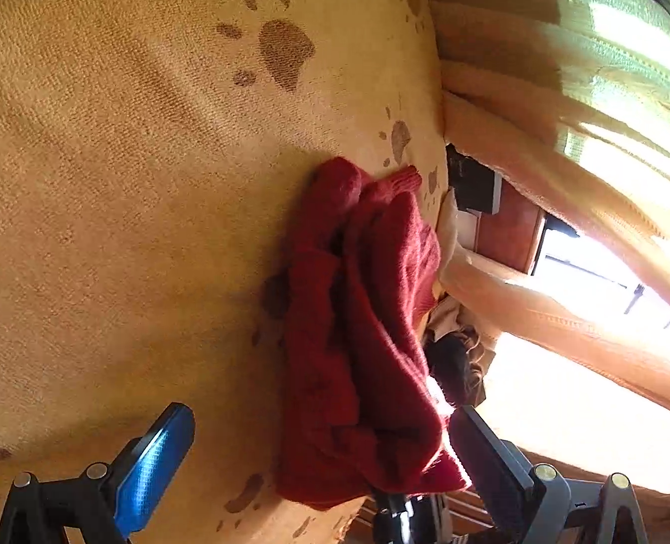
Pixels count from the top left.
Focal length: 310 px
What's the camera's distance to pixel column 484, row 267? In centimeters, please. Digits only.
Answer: 49.3
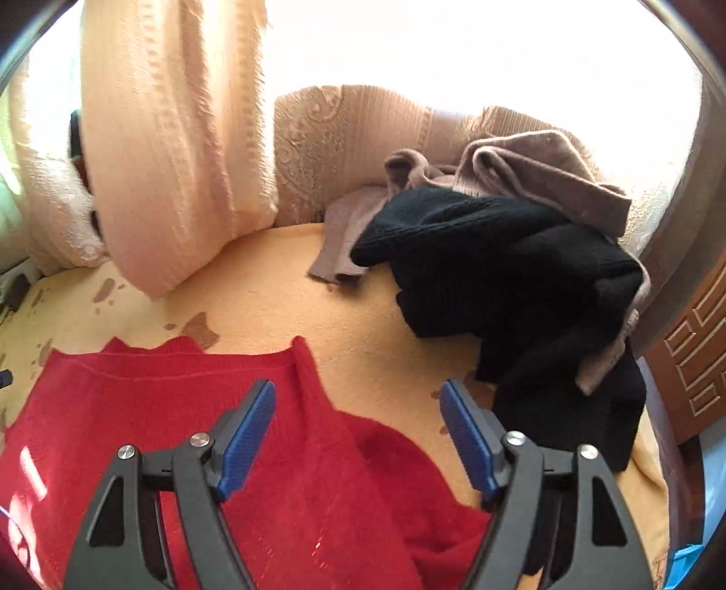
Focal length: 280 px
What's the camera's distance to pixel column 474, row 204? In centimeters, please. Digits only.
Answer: 13.2
